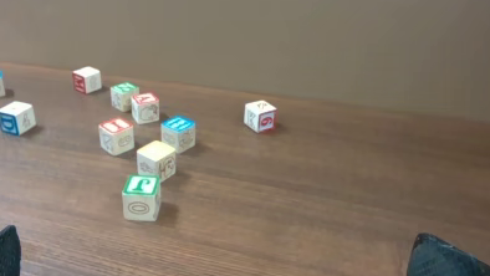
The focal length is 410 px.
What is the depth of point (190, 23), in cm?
61.8
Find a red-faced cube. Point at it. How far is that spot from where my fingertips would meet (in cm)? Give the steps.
Where the fingertips would meet: at (214, 252), depth ≈ 9.5 cm
Red-faced cube: at (259, 111), depth ≈ 51.7 cm
Ahead = object depth - fingertip depth = 51.7 - 9.5 = 42.2 cm
Right of the fingertips ≈ 5.7 cm
Down from the fingertips ≈ -2.6 cm
Distance = √(ahead² + right² + down²) = √(42.2² + 5.7² + (-2.6)²) = 42.7 cm
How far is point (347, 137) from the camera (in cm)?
52.1
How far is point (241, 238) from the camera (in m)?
0.35
